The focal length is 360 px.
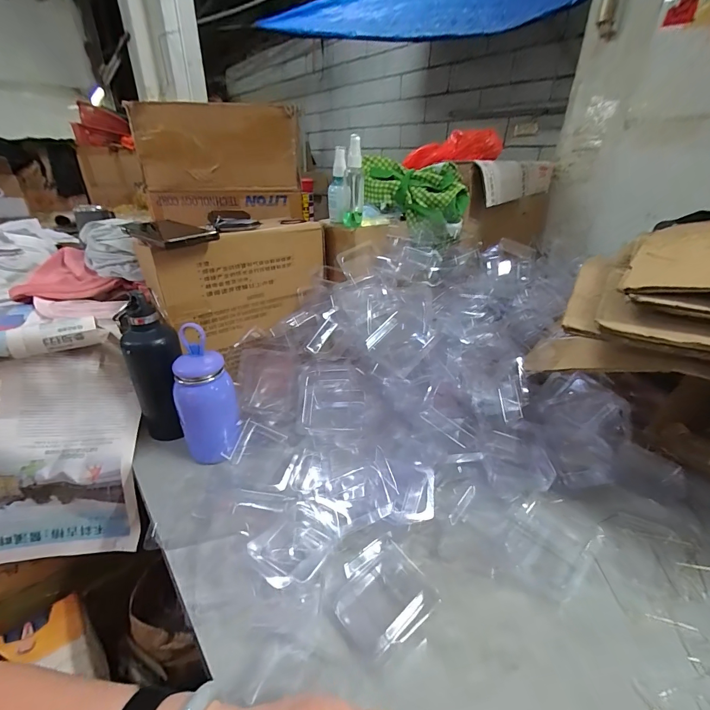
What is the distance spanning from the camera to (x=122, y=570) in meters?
0.683

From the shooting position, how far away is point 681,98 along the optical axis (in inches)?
26.80

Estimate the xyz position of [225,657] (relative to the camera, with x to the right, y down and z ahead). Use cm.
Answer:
(-11.0, 25.7, 30.3)

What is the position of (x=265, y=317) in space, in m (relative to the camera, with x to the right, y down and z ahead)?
(-0.164, -0.068, 0.647)

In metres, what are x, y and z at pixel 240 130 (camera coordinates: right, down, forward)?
(-0.245, -0.480, 0.759)

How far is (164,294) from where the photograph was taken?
52.9 centimetres

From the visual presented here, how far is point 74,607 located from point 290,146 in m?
0.939

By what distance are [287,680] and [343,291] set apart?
0.477 m

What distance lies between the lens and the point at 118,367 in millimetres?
565

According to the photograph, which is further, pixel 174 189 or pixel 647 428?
pixel 174 189

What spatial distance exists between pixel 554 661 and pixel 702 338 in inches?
12.55

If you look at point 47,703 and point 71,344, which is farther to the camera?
point 71,344

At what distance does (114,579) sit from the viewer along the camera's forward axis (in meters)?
0.672

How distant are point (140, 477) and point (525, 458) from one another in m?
0.509

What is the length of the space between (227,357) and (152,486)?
0.236 m

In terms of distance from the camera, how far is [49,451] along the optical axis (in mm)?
491

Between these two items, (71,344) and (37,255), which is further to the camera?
(37,255)

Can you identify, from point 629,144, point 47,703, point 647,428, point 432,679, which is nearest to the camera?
point 47,703

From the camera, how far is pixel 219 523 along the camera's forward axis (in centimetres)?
41.2

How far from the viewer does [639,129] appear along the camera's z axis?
0.736m

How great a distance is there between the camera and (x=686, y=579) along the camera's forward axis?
1.201 feet

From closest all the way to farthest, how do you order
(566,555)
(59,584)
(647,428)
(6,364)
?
1. (566,555)
2. (6,364)
3. (647,428)
4. (59,584)

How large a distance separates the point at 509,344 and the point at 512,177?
447 millimetres
